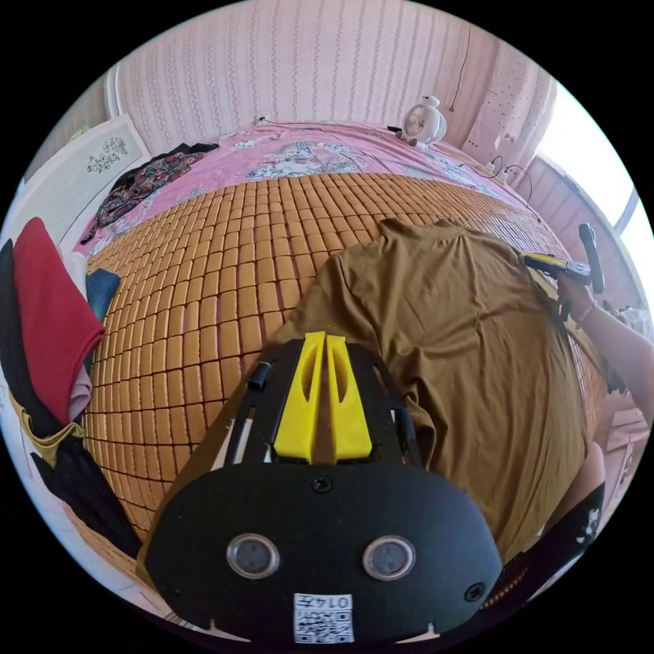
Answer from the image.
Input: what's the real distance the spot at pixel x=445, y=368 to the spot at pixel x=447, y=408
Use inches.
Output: Taking depth into account, the spot at pixel x=445, y=368 and the spot at pixel x=447, y=408 are 1.5 inches apart.
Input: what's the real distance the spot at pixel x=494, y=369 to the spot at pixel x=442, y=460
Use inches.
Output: Taking depth into account, the spot at pixel x=494, y=369 and the spot at pixel x=442, y=460 are 4.6 inches apart.
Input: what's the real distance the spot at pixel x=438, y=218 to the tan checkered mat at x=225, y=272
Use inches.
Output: Taking depth into account, the spot at pixel x=438, y=218 and the tan checkered mat at x=225, y=272 are 13.6 inches apart.
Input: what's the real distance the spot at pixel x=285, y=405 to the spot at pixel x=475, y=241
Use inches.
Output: Taking depth into account, the spot at pixel x=285, y=405 and the spot at pixel x=475, y=241 are 14.7 inches apart.
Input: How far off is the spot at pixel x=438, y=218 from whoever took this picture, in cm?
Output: From where the picture was taken, the spot at pixel x=438, y=218 is about 27.1 centimeters away.
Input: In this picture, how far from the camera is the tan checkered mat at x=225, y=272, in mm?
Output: Along the camera's viewing axis, the tan checkered mat at x=225, y=272 is 194 millimeters out.
